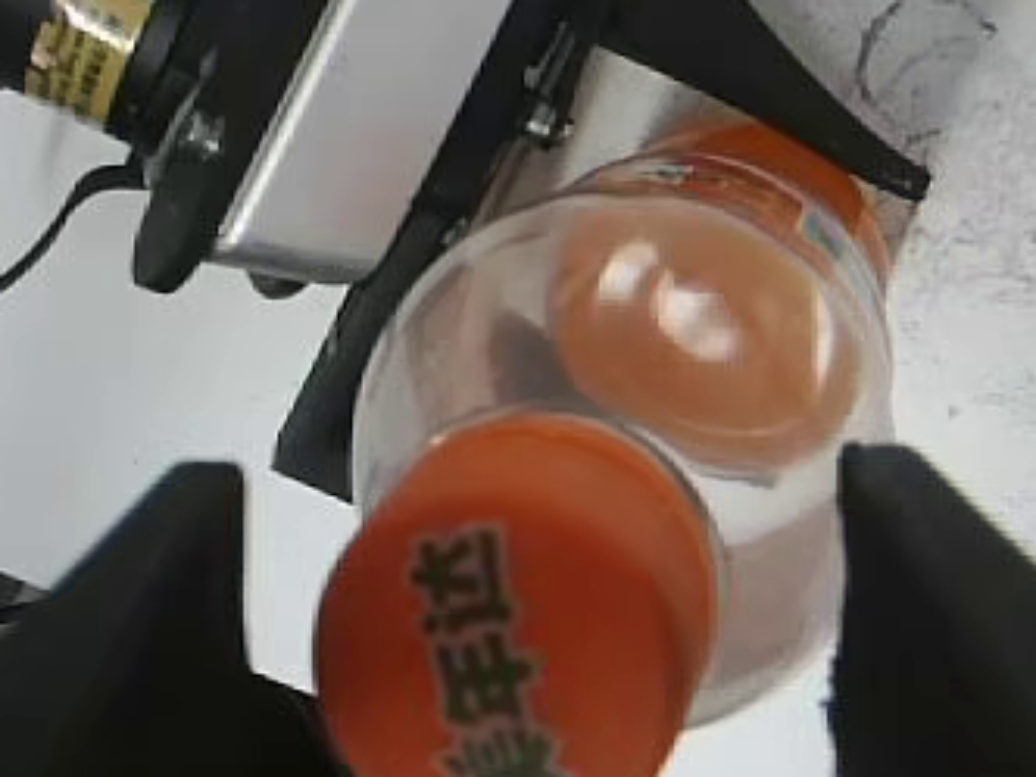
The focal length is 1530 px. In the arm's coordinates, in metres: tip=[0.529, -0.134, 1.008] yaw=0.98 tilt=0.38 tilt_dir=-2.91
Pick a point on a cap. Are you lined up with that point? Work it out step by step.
Cap: at (519, 613)
Spot straight below the gripper: (541, 576)
Error right in the picture ≈ 0.003 m
Error up in the picture ≈ 0.003 m
Picture right, in the arm's axes = (cos(yaw), sin(yaw)) = (cos(0.98), sin(0.98)) = (0.557, 0.830)
Picture up, in the arm's axes = (-sin(yaw), cos(yaw)) = (-0.830, 0.557)
Move = error right * picture right + error up * picture up = 0.003 * (0.557, 0.830) + 0.003 * (-0.830, 0.557) = (-0.001, 0.004) m
Goal = tip + move = (0.529, -0.134) + (-0.001, 0.004) = (0.528, -0.130) m
Distance to move = sqrt((-0.001)^2 + 0.004^2) = 0.004 m
Lined up (within 0.02 m)? 0.004 < 0.02, so yes
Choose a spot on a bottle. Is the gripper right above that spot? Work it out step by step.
Bottle: at (616, 394)
Spot straight below the gripper: (541, 576)
Error right in the picture ≈ 0.000 m
Error up in the picture ≈ 0.007 m
Picture right, in the arm's axes = (cos(yaw), sin(yaw)) = (cos(0.98), sin(0.98)) = (0.557, 0.830)
Picture up, in the arm's axes = (-sin(yaw), cos(yaw)) = (-0.830, 0.557)
Move = error right * picture right + error up * picture up = 0.000 * (0.557, 0.830) + 0.007 * (-0.830, 0.557) = (-0.006, 0.004) m
Goal = tip + move = (0.529, -0.134) + (-0.006, 0.004) = (0.523, -0.130) m
Distance to move = sqrt((-0.006)^2 + 0.004^2) = 0.007 m
Lined up (within 0.02 m)? 0.007 < 0.02, so yes
